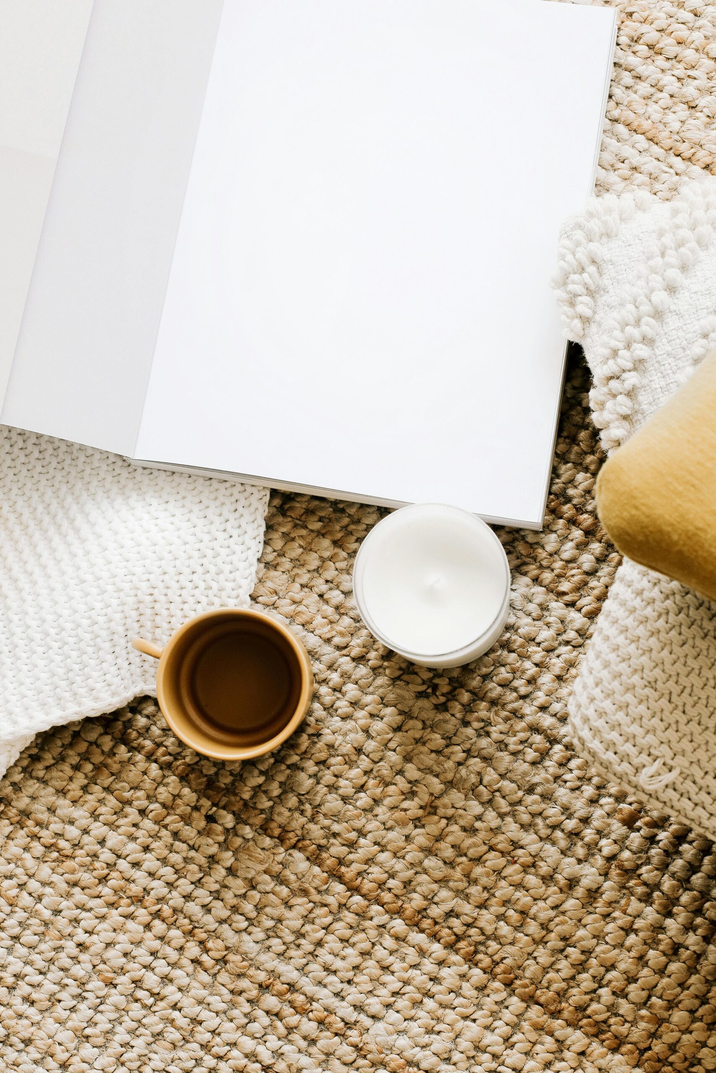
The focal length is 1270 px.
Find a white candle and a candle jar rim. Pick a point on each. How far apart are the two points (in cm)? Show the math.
White candle: at (433, 585), depth ≈ 63.8 cm
Candle jar rim: at (456, 652), depth ≈ 62.7 cm
Gap in the image plane ≈ 3.5 cm
Depth gap = 63.8 − 62.7 = 1.1 cm
Distance = √(gap in the image plane² + depth gap²) = √(3.5² + 1.1²) = 3.7 cm
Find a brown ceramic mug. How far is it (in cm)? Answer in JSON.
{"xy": [233, 684], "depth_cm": 66.7}
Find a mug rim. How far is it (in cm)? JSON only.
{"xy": [300, 702], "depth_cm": 64.8}
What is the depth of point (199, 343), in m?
0.67
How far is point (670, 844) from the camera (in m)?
0.66
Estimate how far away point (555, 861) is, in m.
0.67
